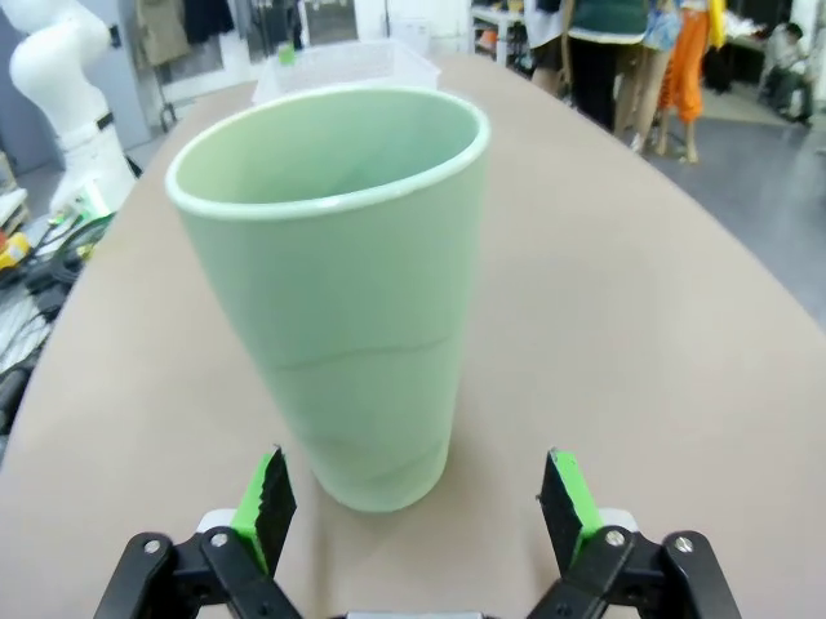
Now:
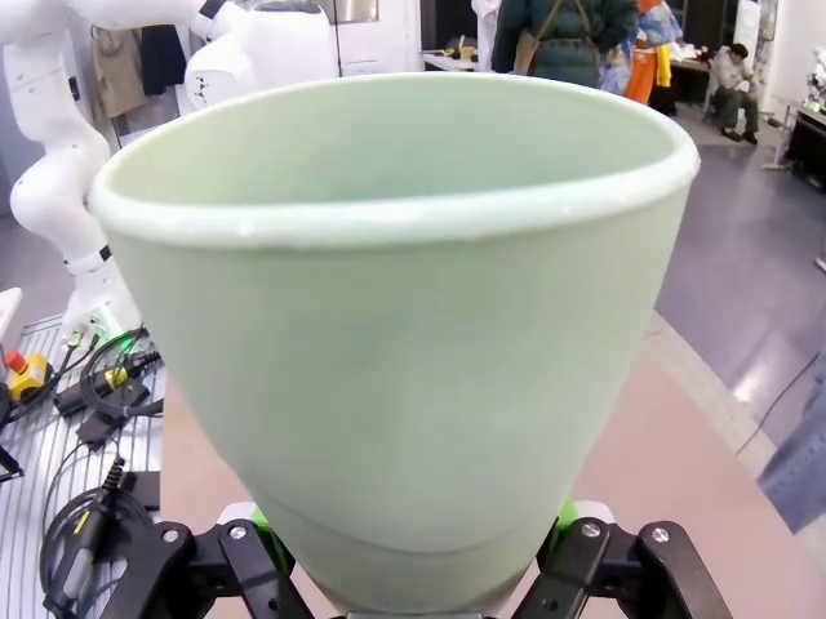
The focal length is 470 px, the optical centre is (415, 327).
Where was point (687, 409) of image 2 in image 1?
[748, 265]
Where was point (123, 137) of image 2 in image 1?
[165, 87]
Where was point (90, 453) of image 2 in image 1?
[46, 324]
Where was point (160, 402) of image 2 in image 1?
hidden
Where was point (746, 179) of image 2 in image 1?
[800, 160]
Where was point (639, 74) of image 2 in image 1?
[691, 31]
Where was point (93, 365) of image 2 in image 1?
[70, 243]
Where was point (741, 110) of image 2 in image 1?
[796, 92]
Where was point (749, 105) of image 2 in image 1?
[804, 87]
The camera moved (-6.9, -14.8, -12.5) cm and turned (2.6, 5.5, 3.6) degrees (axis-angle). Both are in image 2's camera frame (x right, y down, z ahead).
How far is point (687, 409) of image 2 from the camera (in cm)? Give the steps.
Same point in image 1: (748, 265)
Lens distortion: too large to triangulate
Depth ≈ 47.5 cm
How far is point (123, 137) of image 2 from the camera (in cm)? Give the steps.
Same point in image 1: (165, 87)
Lens distortion: too large to triangulate
Depth ≈ 316.3 cm
